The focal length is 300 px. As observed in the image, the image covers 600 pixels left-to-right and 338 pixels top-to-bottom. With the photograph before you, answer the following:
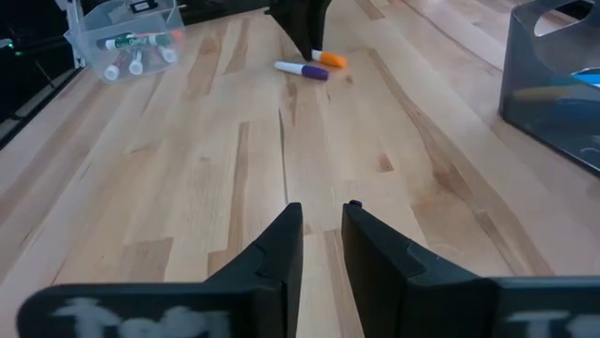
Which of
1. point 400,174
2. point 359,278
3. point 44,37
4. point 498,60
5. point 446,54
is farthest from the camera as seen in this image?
point 44,37

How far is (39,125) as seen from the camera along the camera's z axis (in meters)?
0.421

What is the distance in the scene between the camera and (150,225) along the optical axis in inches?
9.60

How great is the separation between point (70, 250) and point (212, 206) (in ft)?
0.382

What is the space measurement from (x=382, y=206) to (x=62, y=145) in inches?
14.94

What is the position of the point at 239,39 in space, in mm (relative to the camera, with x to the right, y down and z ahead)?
(-99, -214, 517)

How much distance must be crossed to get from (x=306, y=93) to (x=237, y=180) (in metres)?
0.141

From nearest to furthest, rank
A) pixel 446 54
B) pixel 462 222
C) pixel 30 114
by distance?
1. pixel 462 222
2. pixel 446 54
3. pixel 30 114

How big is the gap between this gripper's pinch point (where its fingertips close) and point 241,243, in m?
0.123

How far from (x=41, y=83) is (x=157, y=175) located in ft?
2.009

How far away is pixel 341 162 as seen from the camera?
255mm

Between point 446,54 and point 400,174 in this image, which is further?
point 446,54

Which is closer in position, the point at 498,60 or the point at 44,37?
the point at 498,60

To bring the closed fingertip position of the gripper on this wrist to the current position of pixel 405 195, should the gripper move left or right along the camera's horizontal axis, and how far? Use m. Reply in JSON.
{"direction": "right", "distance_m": 0.067}

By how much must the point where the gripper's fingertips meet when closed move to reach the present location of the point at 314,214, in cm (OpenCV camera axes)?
(0.1, 1.6, 11.3)

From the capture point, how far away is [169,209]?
25.3 centimetres

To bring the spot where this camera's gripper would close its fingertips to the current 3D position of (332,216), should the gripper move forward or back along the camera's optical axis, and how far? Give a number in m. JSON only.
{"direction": "forward", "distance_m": 0.109}

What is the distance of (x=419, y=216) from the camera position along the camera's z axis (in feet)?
0.672

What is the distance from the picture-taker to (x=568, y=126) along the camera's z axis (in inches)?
8.05

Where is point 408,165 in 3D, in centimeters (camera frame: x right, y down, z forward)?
(8.7, -0.1, 24.0)

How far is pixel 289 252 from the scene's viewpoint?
0.070 metres

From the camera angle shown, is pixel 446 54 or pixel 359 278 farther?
pixel 446 54

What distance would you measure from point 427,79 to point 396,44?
0.098 m

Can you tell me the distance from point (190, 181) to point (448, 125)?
0.762 ft

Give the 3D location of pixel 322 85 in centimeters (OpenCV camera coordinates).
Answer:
(2.8, -9.3, 35.4)

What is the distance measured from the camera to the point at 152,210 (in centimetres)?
25.6

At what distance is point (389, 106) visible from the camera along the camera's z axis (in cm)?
30.0
